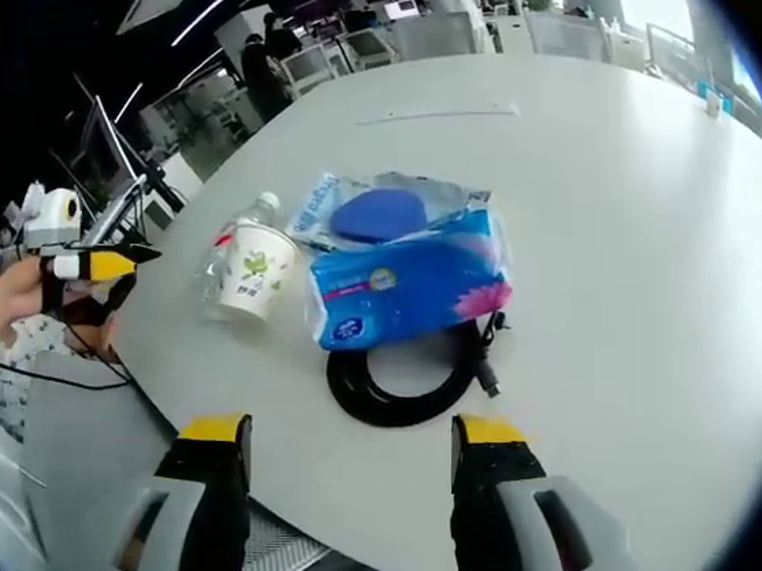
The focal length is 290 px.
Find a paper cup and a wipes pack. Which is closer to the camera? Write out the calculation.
Paper cup: at (261, 254), depth ≈ 25.7 cm
Wipes pack: at (426, 281), depth ≈ 18.3 cm
Depths: 18.3 < 25.7
Closer to the camera: wipes pack
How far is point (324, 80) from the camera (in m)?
2.274
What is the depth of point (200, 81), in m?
3.593
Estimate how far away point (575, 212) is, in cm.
20.1
